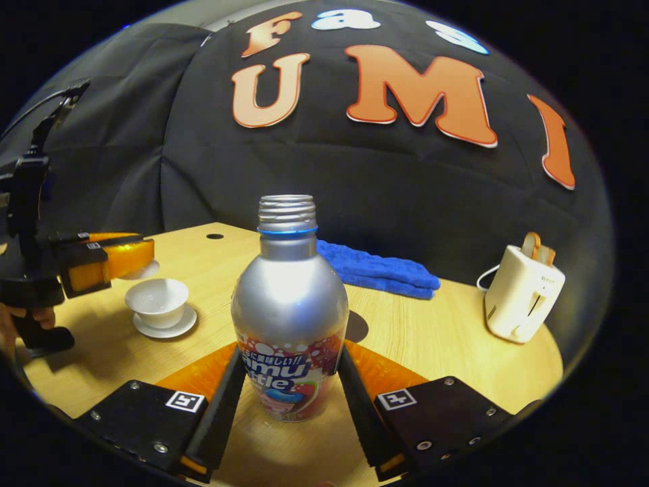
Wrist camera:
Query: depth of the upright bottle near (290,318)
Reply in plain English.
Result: Around 85 mm.
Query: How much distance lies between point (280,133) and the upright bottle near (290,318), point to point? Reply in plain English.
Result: Roughly 598 mm in a straight line.
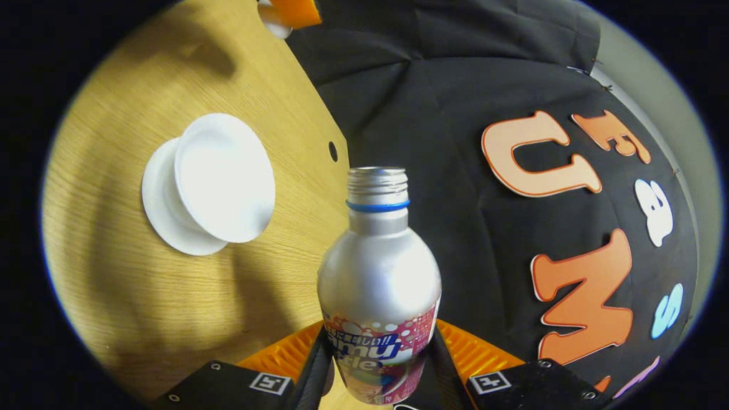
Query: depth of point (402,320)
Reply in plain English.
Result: Around 85 mm.
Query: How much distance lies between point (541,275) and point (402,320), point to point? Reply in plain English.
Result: Roughly 481 mm in a straight line.
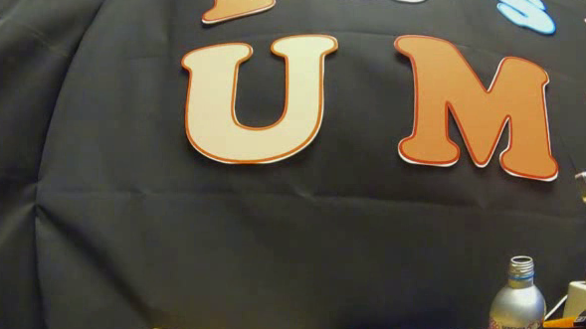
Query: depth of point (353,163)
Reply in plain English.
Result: Around 586 mm.
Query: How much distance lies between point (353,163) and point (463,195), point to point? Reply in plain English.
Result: Roughly 224 mm in a straight line.
